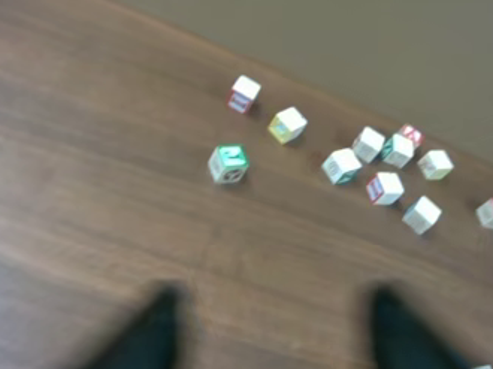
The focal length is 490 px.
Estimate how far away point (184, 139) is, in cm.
54.7
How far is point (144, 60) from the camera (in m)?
0.60
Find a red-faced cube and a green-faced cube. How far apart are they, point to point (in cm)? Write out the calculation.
Red-faced cube: at (244, 93), depth ~ 59.5 cm
Green-faced cube: at (227, 160), depth ~ 51.4 cm
Gap in the image plane ~ 7.8 cm
Depth gap = 59.5 - 51.4 = 8.1 cm
Distance = sqrt(gap in the image plane**2 + depth gap**2) = sqrt(7.8**2 + 8.1**2) = 11.2 cm
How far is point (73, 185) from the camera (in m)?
0.46
